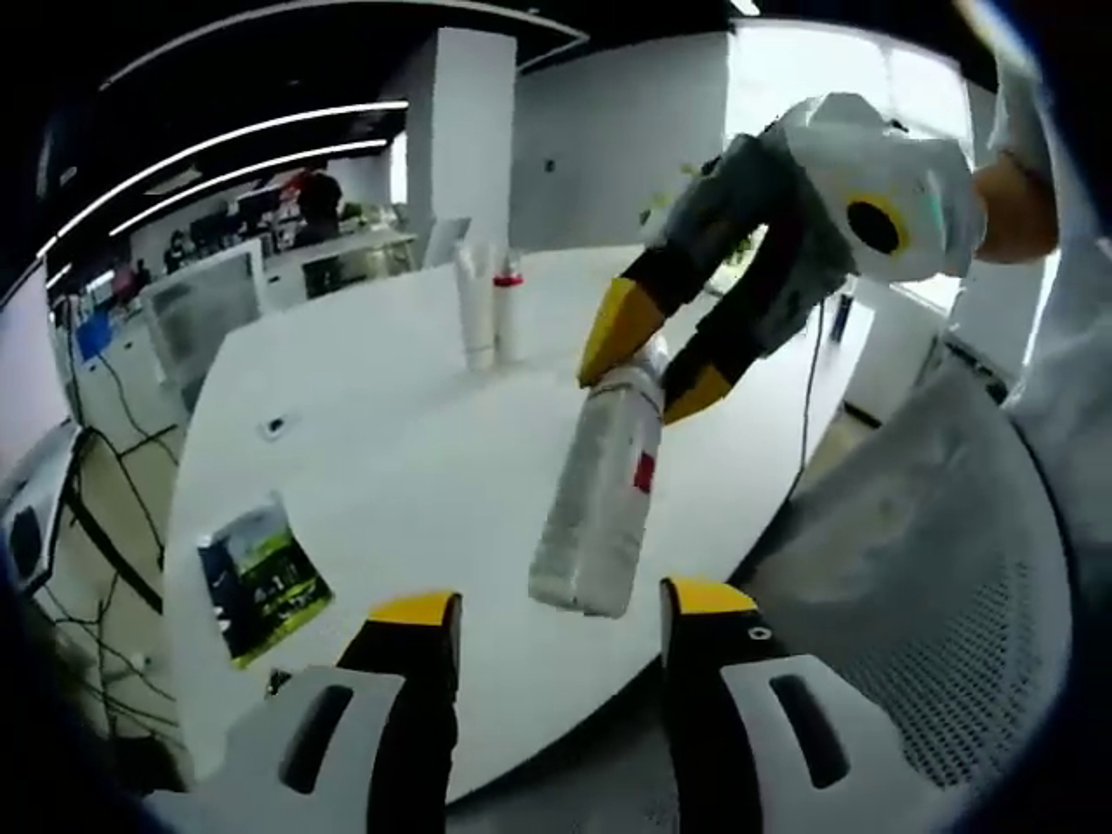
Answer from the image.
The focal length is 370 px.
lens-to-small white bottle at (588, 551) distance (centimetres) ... 10.5
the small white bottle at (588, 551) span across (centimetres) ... 3.1
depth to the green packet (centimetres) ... 20.6
